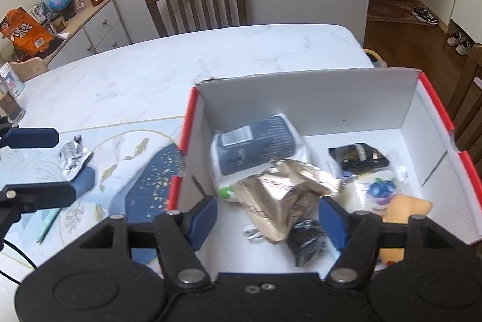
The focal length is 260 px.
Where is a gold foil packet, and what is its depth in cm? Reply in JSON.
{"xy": [288, 192], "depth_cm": 24.1}
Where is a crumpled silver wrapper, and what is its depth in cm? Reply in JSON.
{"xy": [74, 159], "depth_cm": 35.7}
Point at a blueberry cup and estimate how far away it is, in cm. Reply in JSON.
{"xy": [379, 190], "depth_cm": 25.0}
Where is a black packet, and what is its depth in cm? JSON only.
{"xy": [360, 155], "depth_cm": 27.4}
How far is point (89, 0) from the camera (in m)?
0.957
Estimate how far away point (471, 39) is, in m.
1.630
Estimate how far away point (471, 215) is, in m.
0.181
